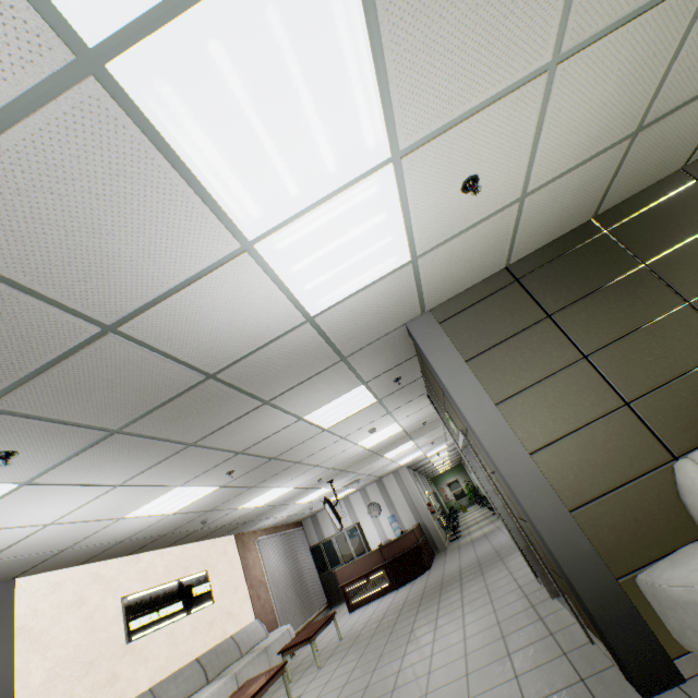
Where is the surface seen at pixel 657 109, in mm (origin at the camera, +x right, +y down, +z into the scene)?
(2340, -1818, 2650)

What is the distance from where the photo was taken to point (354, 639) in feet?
24.1

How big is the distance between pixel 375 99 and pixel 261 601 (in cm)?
1209

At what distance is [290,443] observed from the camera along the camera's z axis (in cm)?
552

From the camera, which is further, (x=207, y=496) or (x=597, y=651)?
(x=207, y=496)

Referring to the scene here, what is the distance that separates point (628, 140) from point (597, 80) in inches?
37.8

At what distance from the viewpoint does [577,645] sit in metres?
3.28

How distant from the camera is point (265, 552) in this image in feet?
36.6

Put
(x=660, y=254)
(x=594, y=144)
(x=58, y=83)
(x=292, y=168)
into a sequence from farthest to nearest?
(x=660, y=254) → (x=594, y=144) → (x=292, y=168) → (x=58, y=83)

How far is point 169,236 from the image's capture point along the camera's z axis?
1.81 m

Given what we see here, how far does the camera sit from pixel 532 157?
252cm

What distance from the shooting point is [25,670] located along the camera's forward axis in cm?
482

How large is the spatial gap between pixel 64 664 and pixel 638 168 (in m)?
9.65

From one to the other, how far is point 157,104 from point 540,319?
3415 millimetres

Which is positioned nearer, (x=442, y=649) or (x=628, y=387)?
(x=628, y=387)

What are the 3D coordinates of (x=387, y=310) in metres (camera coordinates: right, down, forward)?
(0.38, -0.38, 3.40)

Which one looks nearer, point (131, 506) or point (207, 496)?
point (131, 506)

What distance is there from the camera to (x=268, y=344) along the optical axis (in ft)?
9.93

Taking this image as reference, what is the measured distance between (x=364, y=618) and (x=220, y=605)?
3569 millimetres

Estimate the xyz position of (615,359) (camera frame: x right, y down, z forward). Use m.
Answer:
(2.39, 0.09, 3.13)

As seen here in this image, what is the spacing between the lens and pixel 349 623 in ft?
30.0

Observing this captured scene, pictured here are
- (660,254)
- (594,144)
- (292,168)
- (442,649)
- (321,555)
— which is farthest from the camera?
(321,555)

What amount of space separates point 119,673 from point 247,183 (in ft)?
26.8
